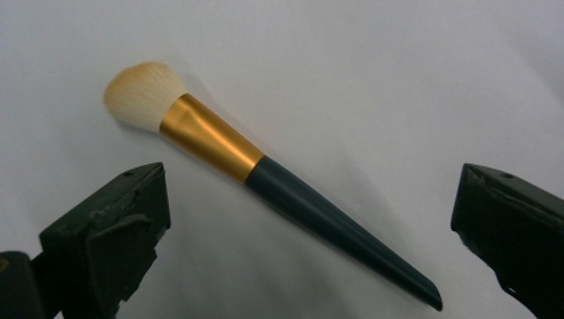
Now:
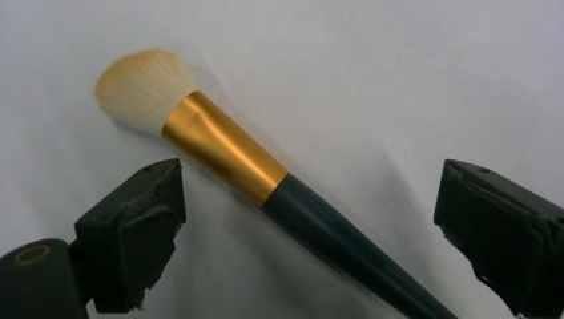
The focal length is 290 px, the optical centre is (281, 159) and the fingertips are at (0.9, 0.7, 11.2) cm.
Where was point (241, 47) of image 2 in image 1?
[222, 56]
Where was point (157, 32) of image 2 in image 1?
[152, 49]
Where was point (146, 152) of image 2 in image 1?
[144, 148]
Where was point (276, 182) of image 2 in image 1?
[254, 163]
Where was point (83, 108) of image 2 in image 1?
[92, 114]
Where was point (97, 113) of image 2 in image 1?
[104, 116]
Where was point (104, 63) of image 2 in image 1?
[109, 74]
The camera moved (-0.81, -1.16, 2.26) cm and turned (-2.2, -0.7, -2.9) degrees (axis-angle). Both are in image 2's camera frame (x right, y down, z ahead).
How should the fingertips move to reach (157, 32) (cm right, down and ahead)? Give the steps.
Match in image 1: (152, 49)
Lens distortion: small
Without the rotation = (152, 49) rotated by (2.2, 0.7, 2.9) degrees = (160, 30)
Disparity in x = 160 − 157 = 3 px, too small to triangulate
Depth ≈ 12.5 cm
Right of the camera = (x − centre x) × depth / focal length = (157 − 281) × 12.5 / 290 = -5.3 cm
Down from the camera = (y − centre y) × depth / focal length = (32 − 159) × 12.5 / 290 = -5.5 cm
Offset = (right, down, depth) − fingertips = (-5.3, -5.5, 12.5) − (0.9, 0.7, 11.2) = (-6.2, -6.2, 1.3) cm
Would closing now pinch that exact spot? no
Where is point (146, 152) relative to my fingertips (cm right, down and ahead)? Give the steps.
Match in image 1: (144, 148)
Lens distortion: small
Without the rotation = (144, 148) rotated by (2.2, 0.7, 2.9) degrees = (149, 130)
Disparity in y = 130 − 152 = -22 px
Pixels from centre = 130 − 159 = -29 px
Depth = (focal length × move down − pixels from centre × move ahead) / disparity = (290 × (-1.16) − (-29) × 2.26) / (-22) = (-336.4 − (-65.54)) / (-22) = -270.86 / (-22) = 12.3 cm
Right of the camera = (x − centre x) × depth / focal length = (146 − 281) × 12.3 / 290 = -5.7 cm
Down from the camera = (y − centre y) × depth / focal length = (152 − 159) × 12.3 / 290 = -0.3 cm
Offset = (right, down, depth) − fingertips = (-5.7, -0.3, 12.3) − (0.9, 0.7, 11.2) = (-6.6, -1.0, 1.1) cm
Would closing now pinch that exact spot? no
